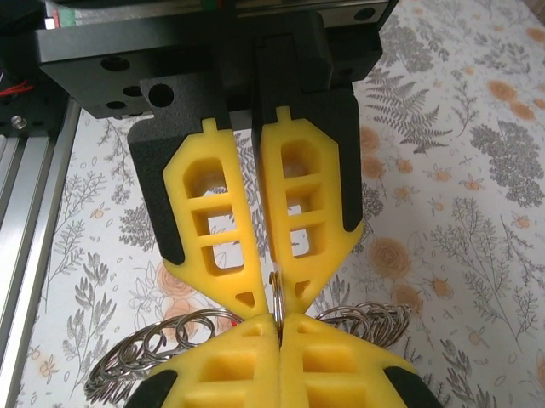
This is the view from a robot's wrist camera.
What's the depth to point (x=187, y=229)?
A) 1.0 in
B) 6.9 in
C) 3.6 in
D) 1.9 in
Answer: C)
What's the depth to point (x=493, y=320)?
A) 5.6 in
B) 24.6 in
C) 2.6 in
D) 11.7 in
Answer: D)
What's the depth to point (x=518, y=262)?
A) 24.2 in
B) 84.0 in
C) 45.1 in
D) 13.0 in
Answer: D)
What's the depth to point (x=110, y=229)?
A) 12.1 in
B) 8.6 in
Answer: A)
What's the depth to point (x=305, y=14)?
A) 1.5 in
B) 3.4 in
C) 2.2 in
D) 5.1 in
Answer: B)
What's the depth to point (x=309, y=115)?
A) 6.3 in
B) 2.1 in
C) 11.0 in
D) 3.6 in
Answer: D)
